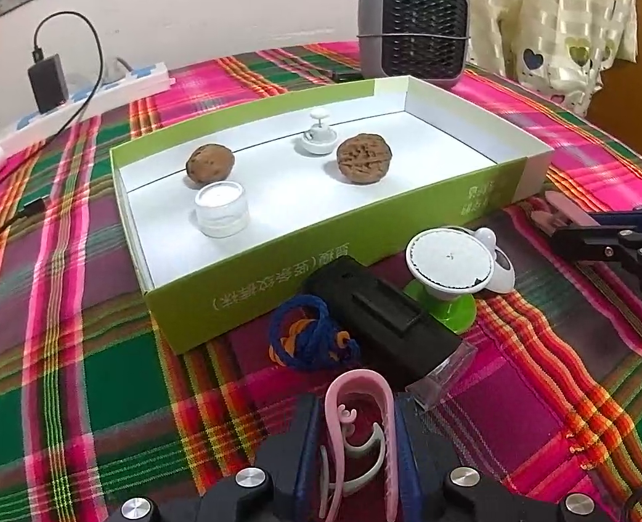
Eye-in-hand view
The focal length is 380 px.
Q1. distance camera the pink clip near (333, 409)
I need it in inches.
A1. 4.2 in.

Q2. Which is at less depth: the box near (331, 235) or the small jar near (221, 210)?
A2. The box is in front.

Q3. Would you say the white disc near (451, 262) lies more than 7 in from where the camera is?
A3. Nope.

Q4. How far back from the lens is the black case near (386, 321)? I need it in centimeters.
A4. It's about 12.9 cm away.

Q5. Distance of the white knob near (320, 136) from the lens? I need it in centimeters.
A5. About 23.9 cm.

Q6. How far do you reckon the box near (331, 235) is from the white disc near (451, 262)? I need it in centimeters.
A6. I get 4.6 cm.

